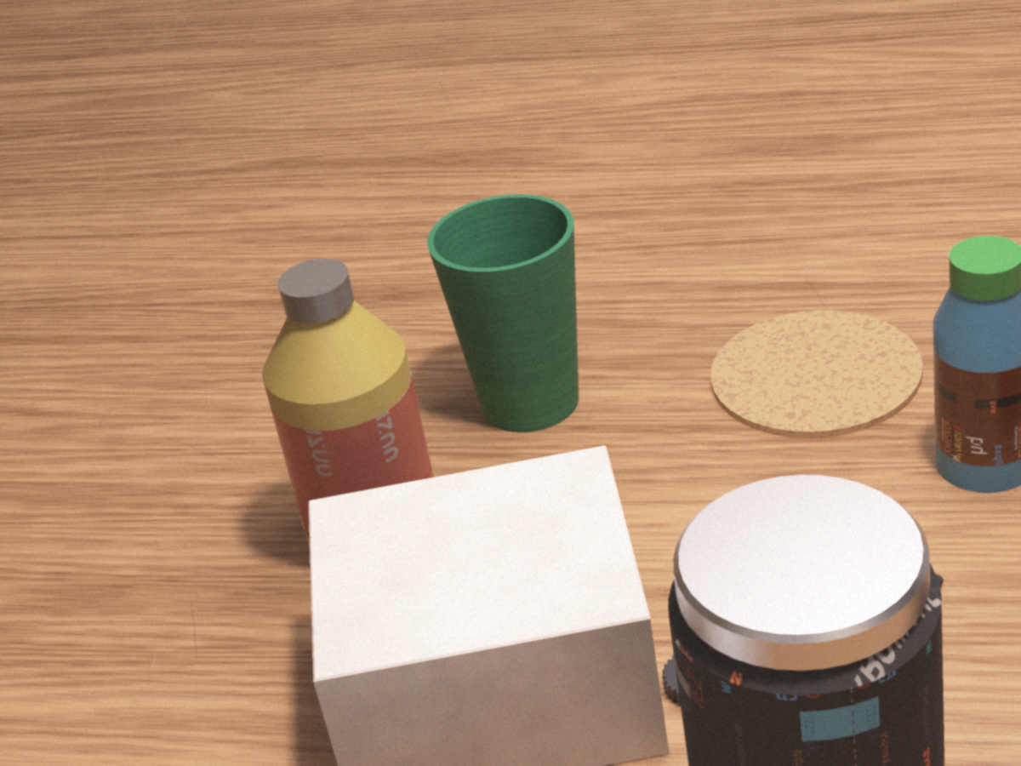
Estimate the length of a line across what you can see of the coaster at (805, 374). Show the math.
True size ≈ 10.1 cm
Edge pixels: (712, 382), (921, 366)
Size in pixels = √((921 − 712)² + (382 − 366)²) = 210 px
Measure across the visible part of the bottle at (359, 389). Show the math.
True size ≈ 6.1 cm
Edge pixels: (272, 413), (411, 375)
Size in pixels = √((411 − 272)² + (413 − 375)²) = 144 px
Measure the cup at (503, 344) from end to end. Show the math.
True size ≈ 11.4 cm
Edge pixels: (499, 196), (506, 431)
Size in pixels = √((506 − 499)² + (431 − 196)²) = 235 px
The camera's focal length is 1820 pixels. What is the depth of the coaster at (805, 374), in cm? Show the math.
Distance = focal length × true size / size in pixels = 1820 × 10.1 / 210 = 87.5 cm
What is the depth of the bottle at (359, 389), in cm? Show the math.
Distance = focal length × true size / size in pixels = 1820 × 6.1 / 144 = 77.1 cm
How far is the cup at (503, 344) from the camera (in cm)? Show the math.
Distance = focal length × true size / size in pixels = 1820 × 11.4 / 235 = 88.3 cm
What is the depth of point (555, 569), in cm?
68.9
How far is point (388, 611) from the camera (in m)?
0.684
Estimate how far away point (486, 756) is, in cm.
69.0
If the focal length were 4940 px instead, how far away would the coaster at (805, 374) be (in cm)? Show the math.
Distance = focal length × true size / size in pixels = 4940 × 10.1 / 210 = 237.6 cm
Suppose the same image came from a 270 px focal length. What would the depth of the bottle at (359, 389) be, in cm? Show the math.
Distance = focal length × true size / size in pixels = 270 × 6.1 / 144 = 11.4 cm
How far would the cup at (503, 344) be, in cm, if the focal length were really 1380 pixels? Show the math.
Distance = focal length × true size / size in pixels = 1380 × 11.4 / 235 = 66.9 cm
